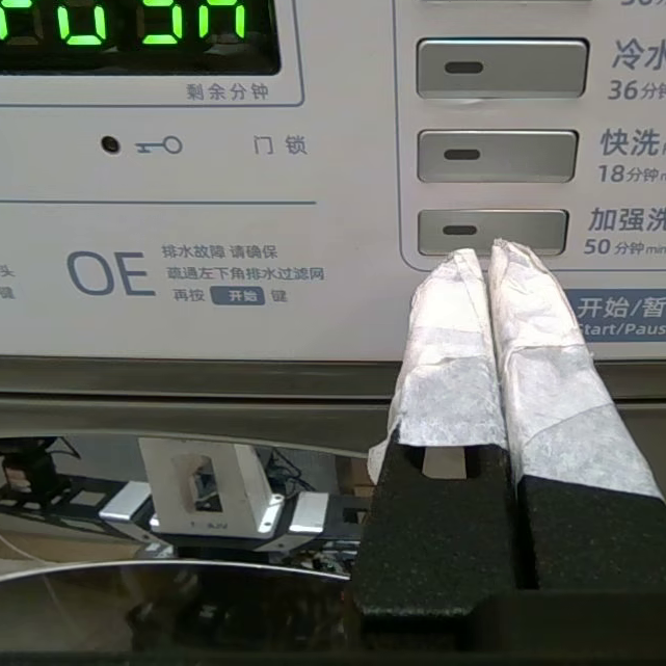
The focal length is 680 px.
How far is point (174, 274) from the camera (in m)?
0.143
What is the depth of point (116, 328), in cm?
15.1
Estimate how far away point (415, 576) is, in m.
0.068
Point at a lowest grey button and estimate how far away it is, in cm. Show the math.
Position in the image: (452, 228)
Edge pixels: (419, 232), (565, 232)
Size in pixels = 565 - 419 = 146 px
True size ≈ 3.0 cm
Depth = focal length × true size / size in pixels = 680 × 3.0 / 146 = 14.0 cm
